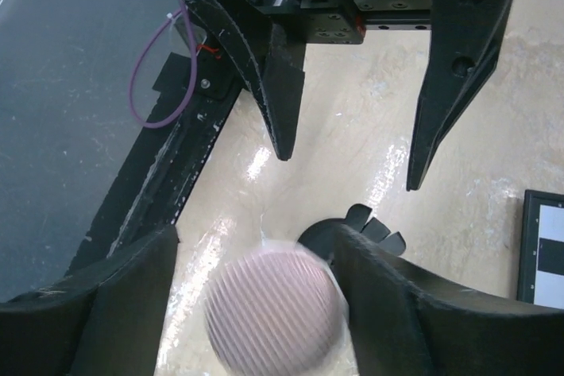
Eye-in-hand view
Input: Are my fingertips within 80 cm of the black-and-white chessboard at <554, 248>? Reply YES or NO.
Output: YES
